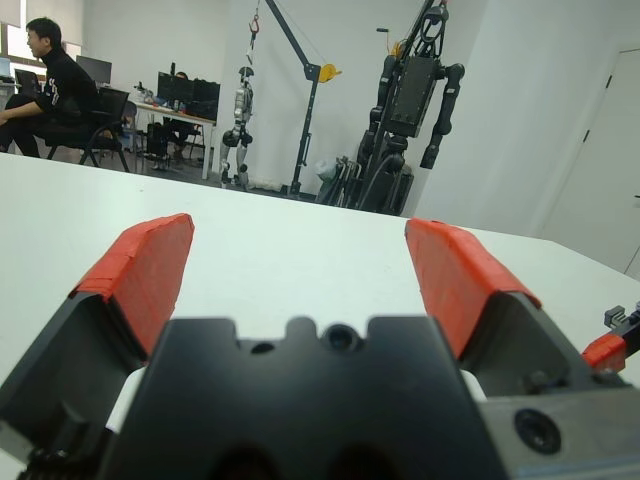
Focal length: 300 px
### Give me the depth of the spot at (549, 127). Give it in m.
2.801

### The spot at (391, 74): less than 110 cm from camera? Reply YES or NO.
NO

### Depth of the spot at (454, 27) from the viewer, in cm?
277.1

